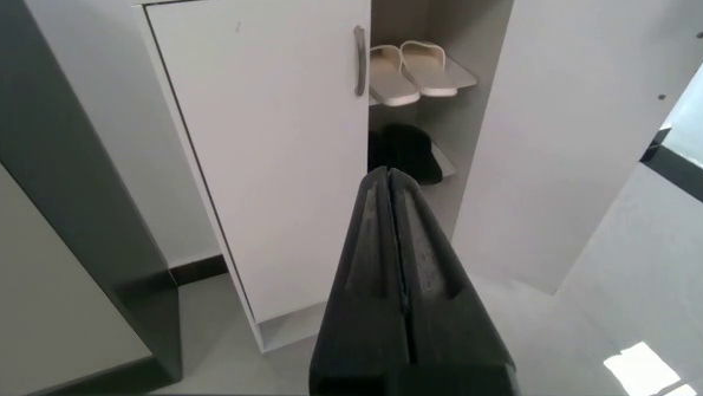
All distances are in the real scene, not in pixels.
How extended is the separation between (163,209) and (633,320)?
1.080 m

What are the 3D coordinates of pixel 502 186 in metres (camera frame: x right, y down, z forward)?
(0.262, -0.020, 0.679)

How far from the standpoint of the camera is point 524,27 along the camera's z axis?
1.678 feet

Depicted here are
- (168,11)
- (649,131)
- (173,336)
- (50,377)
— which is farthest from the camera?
(173,336)

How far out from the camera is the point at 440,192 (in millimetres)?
851

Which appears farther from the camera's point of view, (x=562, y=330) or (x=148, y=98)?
(x=562, y=330)

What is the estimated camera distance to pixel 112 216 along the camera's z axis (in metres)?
0.653

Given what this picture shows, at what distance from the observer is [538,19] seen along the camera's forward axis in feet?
1.633

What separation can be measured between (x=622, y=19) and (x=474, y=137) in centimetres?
26.8

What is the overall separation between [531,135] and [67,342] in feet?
2.552

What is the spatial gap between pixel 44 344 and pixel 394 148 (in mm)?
659

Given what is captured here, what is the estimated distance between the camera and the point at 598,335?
871mm

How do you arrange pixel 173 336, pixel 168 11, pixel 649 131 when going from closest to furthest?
pixel 168 11
pixel 649 131
pixel 173 336

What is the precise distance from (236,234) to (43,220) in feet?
0.731

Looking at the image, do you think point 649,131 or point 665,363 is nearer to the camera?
point 649,131

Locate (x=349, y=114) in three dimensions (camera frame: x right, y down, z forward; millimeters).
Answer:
(-4, -108, 507)

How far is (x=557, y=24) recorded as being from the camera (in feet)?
1.603

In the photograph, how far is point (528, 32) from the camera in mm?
512

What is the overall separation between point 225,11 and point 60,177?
322mm

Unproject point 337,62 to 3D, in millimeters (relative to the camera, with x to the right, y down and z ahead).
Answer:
(-17, -156, 451)

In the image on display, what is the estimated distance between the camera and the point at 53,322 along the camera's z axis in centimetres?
56.2

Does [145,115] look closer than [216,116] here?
No

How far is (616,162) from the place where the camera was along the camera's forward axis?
0.549m
